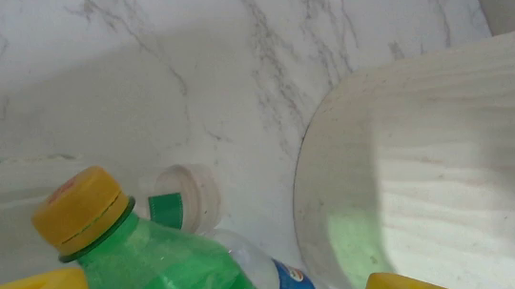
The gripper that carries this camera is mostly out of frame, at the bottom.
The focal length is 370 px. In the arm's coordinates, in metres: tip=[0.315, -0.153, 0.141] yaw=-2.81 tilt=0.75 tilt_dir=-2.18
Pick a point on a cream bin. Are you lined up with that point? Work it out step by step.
Cream bin: at (422, 181)
Going straight down, the gripper lands at: (148, 243)
Error right in the picture ≈ 0.151 m
Error up in the picture ≈ 0.012 m
Picture right, in the arm's axes = (cos(yaw), sin(yaw)) = (cos(-2.81), sin(-2.81)) = (-0.946, -0.326)
Picture up, in the arm's axes = (-sin(yaw), cos(yaw)) = (0.326, -0.946)
Move = error right × picture right + error up × picture up = 0.151 × (-0.946, -0.326) + 0.012 × (0.326, -0.946) = (-0.139, -0.061) m
Goal = tip + move = (0.315, -0.153) + (-0.139, -0.061) = (0.176, -0.214) m
Length of the move = √((-0.139)² + (-0.061)²) = 0.152 m
Lined up (within 0.02 m)? 0.152 ≥ 0.02, so no
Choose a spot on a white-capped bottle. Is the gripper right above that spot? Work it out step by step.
White-capped bottle: at (188, 196)
Going straight down, the gripper lands at: (148, 243)
Error right in the picture ≈ 0.044 m
Error up in the picture ≈ 0.006 m
Picture right, in the arm's axes = (cos(yaw), sin(yaw)) = (cos(-2.81), sin(-2.81)) = (-0.946, -0.326)
Picture up, in the arm's axes = (-sin(yaw), cos(yaw)) = (0.326, -0.946)
Move = error right × picture right + error up × picture up = 0.044 × (-0.946, -0.326) + 0.006 × (0.326, -0.946) = (-0.040, -0.020) m
Goal = tip + move = (0.315, -0.153) + (-0.040, -0.020) = (0.275, -0.173) m
Length of the move = √((-0.040)² + (-0.020)²) = 0.045 m
Lined up (within 0.02 m)? 0.045 ≥ 0.02, so no
